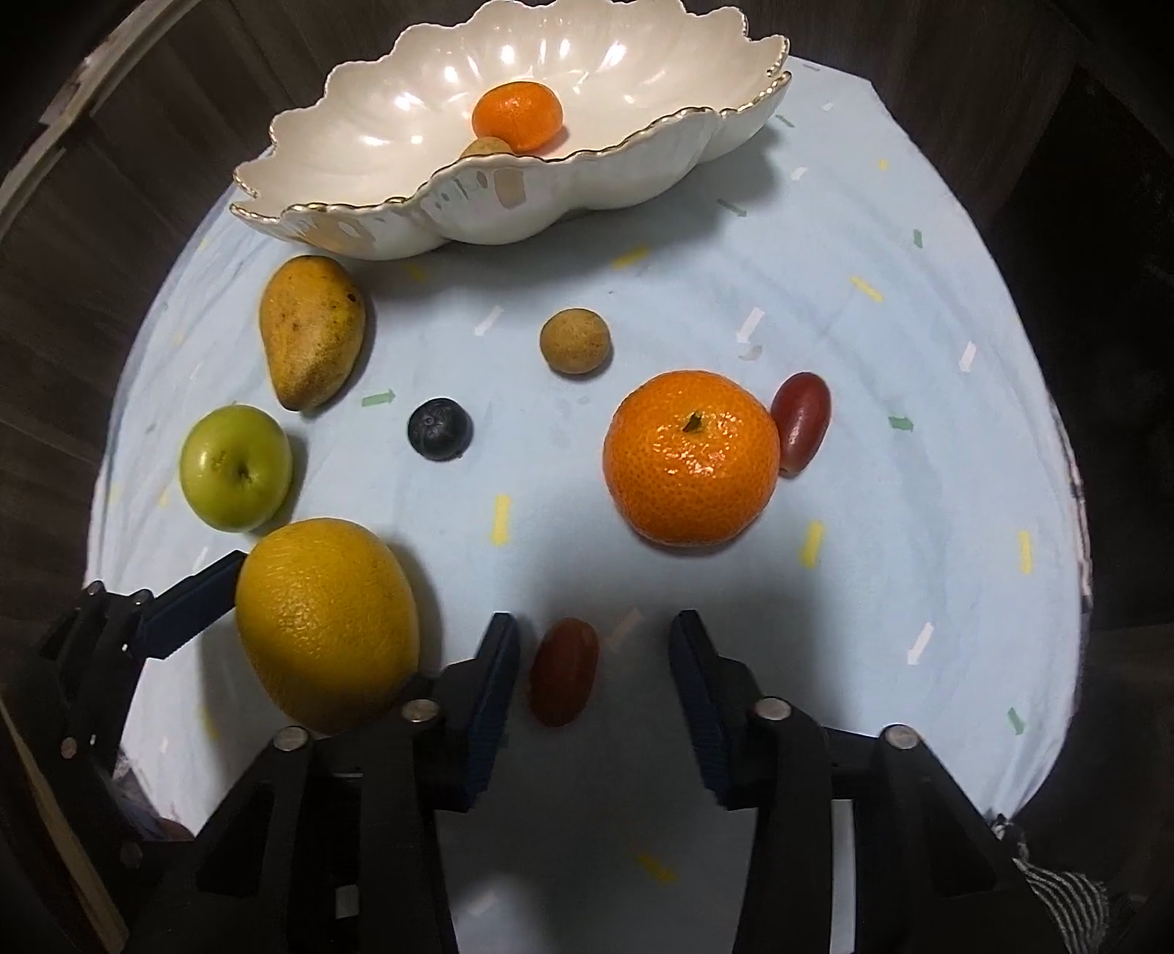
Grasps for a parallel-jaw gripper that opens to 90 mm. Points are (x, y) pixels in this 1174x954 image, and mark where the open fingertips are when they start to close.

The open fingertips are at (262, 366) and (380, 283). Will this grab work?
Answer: Yes

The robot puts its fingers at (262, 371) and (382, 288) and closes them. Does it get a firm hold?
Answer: Yes

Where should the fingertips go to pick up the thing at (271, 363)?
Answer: [[261, 376], [384, 283]]

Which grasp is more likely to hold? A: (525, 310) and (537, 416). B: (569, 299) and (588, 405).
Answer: B

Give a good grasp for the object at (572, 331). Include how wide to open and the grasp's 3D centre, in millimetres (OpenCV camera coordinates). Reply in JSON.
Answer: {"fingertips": [[514, 368], [642, 331]], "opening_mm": 44, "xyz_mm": [-5, -52, 143]}

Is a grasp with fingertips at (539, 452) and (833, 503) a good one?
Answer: Yes

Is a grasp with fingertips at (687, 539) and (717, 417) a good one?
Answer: No

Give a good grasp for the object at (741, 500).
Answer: [[574, 445], [803, 496]]

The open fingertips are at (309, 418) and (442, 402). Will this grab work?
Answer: No

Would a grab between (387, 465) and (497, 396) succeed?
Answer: Yes

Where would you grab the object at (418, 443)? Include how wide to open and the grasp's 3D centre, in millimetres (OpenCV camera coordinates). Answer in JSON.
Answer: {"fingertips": [[390, 437], [499, 426]], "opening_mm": 42, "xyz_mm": [-51, -24, 144]}

